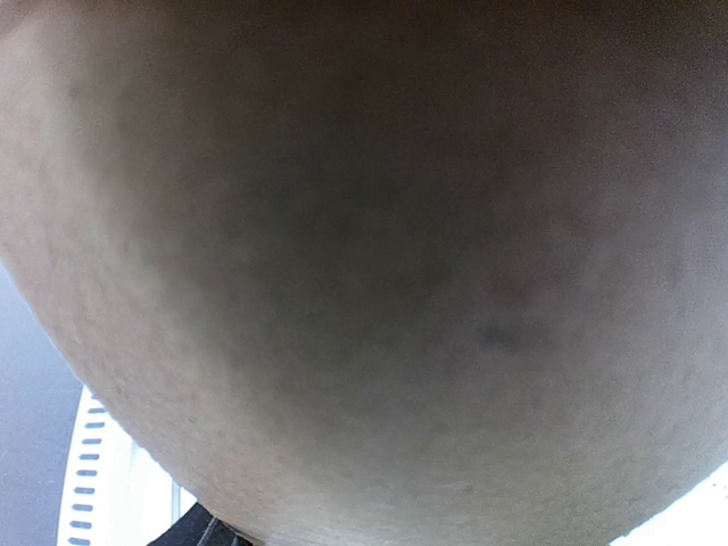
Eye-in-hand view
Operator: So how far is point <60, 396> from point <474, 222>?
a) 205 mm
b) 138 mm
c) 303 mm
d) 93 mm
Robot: c)
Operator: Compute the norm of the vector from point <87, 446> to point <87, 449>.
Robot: 3 mm
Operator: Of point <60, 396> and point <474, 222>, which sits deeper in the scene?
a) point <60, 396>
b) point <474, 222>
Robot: a)
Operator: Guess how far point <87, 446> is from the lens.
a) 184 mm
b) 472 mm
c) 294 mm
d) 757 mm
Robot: a)
